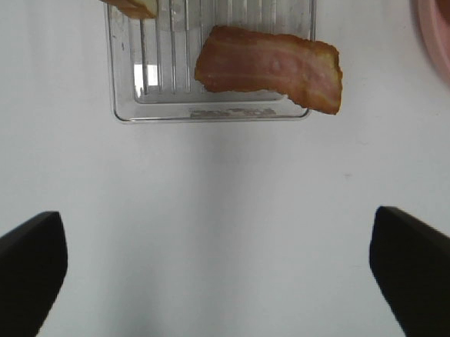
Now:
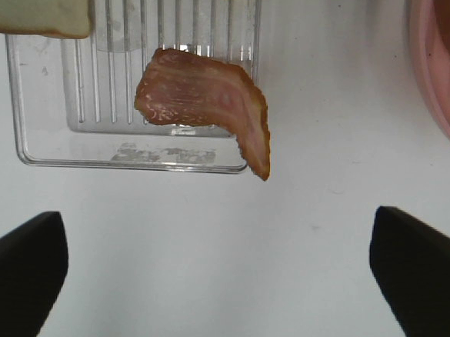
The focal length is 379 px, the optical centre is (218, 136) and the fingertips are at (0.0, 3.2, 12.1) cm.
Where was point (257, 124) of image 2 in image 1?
[326, 70]
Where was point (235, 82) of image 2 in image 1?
[287, 48]
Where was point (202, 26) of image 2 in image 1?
[250, 7]
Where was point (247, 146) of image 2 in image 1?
[310, 94]
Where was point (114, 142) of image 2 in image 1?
[179, 108]
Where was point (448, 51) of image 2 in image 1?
[445, 19]
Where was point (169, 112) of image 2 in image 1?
[226, 80]
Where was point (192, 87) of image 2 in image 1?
[245, 57]
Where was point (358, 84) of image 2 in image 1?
[377, 50]
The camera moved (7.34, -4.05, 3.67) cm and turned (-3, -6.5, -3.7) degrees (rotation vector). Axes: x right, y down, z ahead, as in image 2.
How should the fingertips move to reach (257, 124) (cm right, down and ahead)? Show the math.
Same point in image 1: (326, 70)
Lens distortion: small
With the camera's turn undone = (326, 70) rotated by (3, 6.5, 3.7) degrees = (381, 55)
Shift in x = 381 - 257 = 124 px
Pixels from centre = 381 - 218 = 163 px
Depth = (focal length × move right - pixels from centre × move ahead) / shift = (379 × 7.34 - 163 × 3.67) / 124 = (2781.86 - 598.21) / 124 = 2183.65 / 124 = 17.6 cm
Right of the camera = (x - centre x) × depth / focal length = (257 - 218) × 17.6 / 379 = 1.8 cm
Down from the camera = (y - centre y) × depth / focal length = (124 - 136) × 17.6 / 379 = -0.6 cm
From the fingertips = (right, down, depth) - fingertips = (1.8, -0.6, 17.6) - (0.0, 3.2, 12.1) = (1.8, -3.8, 5.5) cm
If I closed now, would that point be between the fingertips? no
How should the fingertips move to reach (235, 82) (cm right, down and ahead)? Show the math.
Same point in image 1: (287, 48)
Lens distortion: small
With the camera's turn undone = (287, 48) rotated by (3, 6.5, 3.7) degrees = (340, 30)
Shift in x = 340 - 235 = 105 px
Pixels from centre = 340 - 218 = 122 px
Depth = (focal length × move right - pixels from centre × move ahead) / shift = (379 × 7.34 - 122 × 3.67) / 105 = (2781.86 - 447.74) / 105 = 2334.12 / 105 = 22.2 cm
Right of the camera = (x - centre x) × depth / focal length = (235 - 218) × 22.2 / 379 = 1.0 cm
Down from the camera = (y - centre y) × depth / focal length = (82 - 136) × 22.2 / 379 = -3.2 cm
From the fingertips = (right, down, depth) - fingertips = (1.0, -3.2, 22.2) - (0.0, 3.2, 12.1) = (1.0, -6.4, 10.1) cm
If I closed now, would that point be between the fingertips? no
